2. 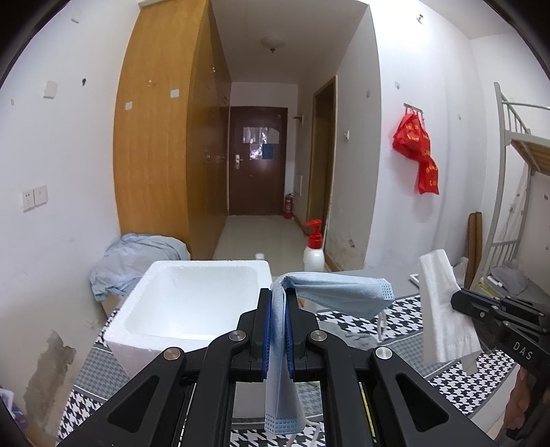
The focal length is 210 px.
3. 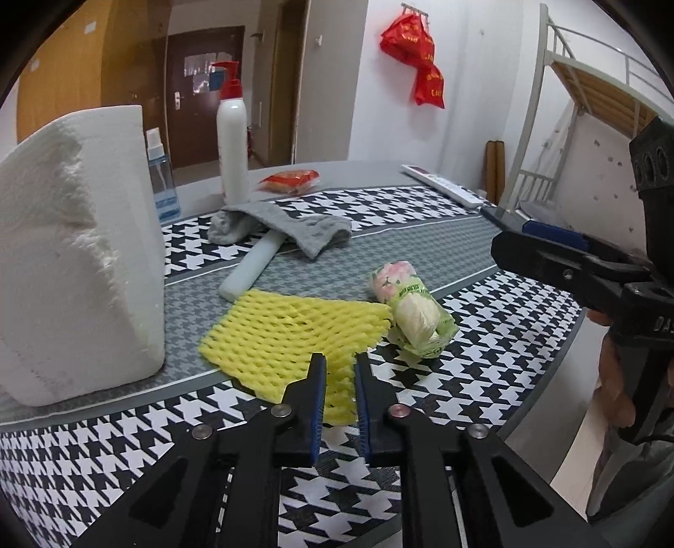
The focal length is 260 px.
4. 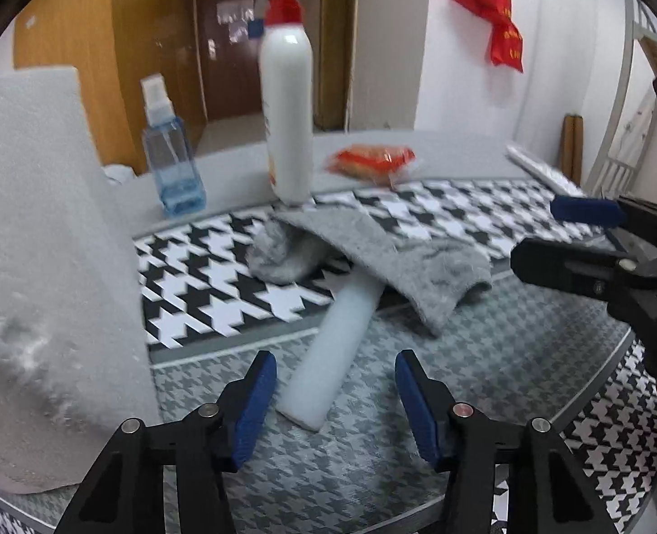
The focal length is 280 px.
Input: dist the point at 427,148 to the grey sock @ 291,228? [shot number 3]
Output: About 166.9 cm, straight-line.
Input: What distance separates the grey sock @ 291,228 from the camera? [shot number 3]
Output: About 24.0 cm from the camera.
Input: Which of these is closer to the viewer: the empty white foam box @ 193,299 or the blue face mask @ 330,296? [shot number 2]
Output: That's the blue face mask.
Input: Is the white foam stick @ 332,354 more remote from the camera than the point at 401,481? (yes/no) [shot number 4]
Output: yes
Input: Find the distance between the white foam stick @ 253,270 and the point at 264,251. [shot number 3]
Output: Approximately 2.7 cm.
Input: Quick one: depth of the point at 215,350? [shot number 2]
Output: Around 7.0 cm.
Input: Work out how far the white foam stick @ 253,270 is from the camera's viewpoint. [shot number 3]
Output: I'd estimate 21.3 cm.
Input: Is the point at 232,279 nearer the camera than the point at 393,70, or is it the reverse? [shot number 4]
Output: It looks like the point at 232,279 is nearer.
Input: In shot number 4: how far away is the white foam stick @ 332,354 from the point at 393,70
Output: I get 151.3 cm.
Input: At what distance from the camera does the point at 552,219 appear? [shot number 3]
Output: Roughly 115.5 cm from the viewpoint.
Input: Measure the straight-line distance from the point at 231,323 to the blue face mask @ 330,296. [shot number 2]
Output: Just about 25.2 cm.
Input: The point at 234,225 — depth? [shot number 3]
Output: Around 25.6 cm.
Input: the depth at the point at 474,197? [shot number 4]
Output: It's roughly 25.1 cm from the lens.
